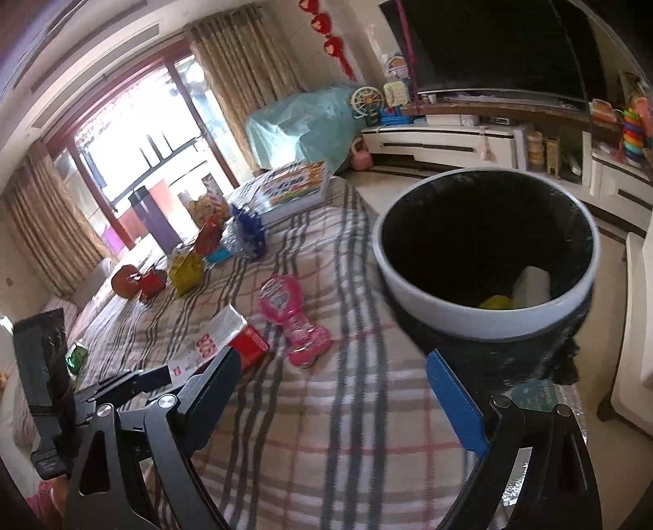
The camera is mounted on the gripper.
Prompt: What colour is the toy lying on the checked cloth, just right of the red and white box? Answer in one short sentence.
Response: The toy is pink.

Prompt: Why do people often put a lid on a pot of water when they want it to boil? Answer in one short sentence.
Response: The lid keeps the heat in, so the water boils sooner.

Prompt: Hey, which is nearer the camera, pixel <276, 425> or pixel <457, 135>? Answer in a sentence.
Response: Pixel <276, 425> is closest.

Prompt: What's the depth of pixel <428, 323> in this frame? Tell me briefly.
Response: 0.156 m, roughly.

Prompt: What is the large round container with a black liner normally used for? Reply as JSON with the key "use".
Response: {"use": "holding rubbish"}

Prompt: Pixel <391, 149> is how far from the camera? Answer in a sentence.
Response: I'd estimate 1.562 m.

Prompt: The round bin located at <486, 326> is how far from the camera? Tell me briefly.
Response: Around 0.123 m.

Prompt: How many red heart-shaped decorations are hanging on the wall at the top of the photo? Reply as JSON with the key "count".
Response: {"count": 3}

